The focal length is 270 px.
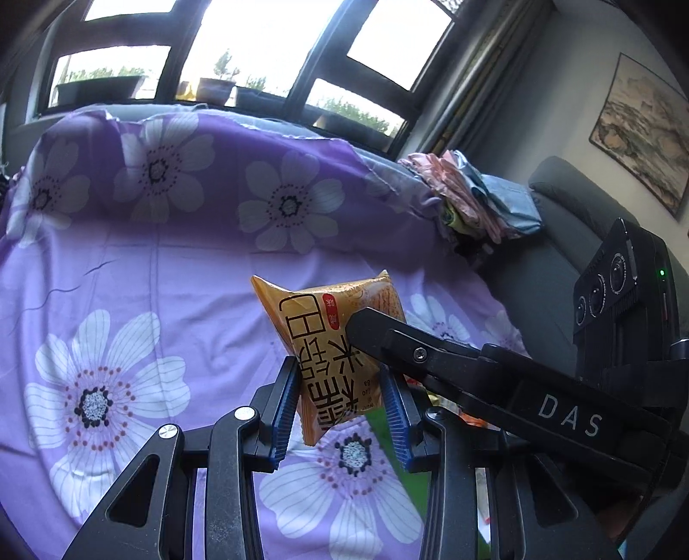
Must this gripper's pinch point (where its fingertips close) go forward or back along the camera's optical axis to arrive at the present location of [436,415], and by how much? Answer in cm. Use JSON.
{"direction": "back", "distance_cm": 5.7}

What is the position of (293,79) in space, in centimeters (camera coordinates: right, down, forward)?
(-21.2, -95.3, 87.4)

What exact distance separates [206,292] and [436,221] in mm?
626

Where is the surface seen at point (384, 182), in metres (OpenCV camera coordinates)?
(0.102, -0.268, 0.592)

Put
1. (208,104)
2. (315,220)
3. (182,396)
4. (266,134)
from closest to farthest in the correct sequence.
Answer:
1. (182,396)
2. (266,134)
3. (315,220)
4. (208,104)

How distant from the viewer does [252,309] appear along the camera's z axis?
0.36 metres

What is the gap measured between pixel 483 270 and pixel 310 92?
1044 mm

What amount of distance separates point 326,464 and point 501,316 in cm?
65.0

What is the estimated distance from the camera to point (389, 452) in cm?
27.4

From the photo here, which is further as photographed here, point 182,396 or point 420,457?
point 182,396

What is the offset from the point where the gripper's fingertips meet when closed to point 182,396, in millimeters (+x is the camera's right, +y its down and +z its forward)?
(-169, 74, 101)

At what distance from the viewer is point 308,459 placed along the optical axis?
240mm

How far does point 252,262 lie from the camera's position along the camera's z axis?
17.01 inches

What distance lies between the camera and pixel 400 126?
4.162ft

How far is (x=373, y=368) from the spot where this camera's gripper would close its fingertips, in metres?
0.02

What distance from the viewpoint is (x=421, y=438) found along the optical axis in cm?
7.0

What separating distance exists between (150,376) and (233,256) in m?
0.25

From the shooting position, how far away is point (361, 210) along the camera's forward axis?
59.4cm

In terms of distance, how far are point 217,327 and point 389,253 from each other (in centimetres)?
43.2

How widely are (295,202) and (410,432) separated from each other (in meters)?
0.55

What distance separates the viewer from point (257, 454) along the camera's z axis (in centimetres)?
6.4

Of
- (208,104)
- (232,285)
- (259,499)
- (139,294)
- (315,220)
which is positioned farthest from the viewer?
(208,104)

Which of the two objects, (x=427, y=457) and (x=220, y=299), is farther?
(x=220, y=299)

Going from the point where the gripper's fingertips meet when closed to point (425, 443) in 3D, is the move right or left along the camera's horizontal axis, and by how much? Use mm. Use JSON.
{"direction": "right", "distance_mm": 25}

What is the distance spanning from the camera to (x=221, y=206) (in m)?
0.48

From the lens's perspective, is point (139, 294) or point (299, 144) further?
point (299, 144)

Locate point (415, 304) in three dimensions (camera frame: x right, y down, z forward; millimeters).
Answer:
(157, 20, 549)
